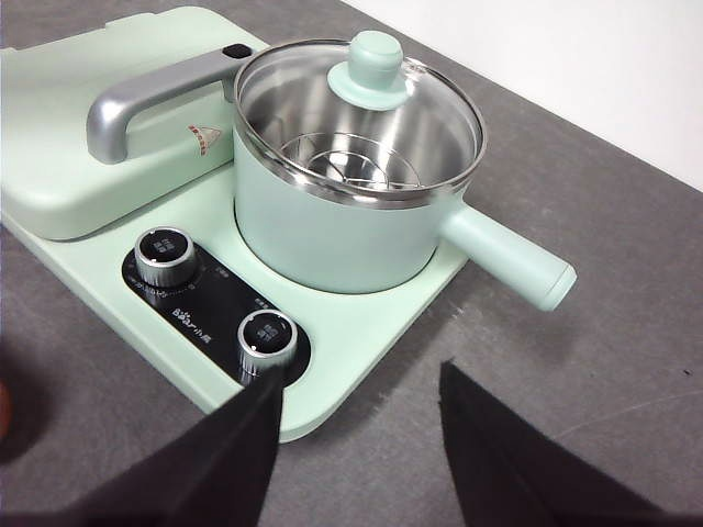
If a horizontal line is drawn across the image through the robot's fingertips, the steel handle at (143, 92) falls above it.
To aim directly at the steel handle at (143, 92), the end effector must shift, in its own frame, up.
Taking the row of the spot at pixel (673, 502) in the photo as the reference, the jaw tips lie above it.
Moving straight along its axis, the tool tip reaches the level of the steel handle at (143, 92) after 8.5 in.
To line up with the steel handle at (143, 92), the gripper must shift left.
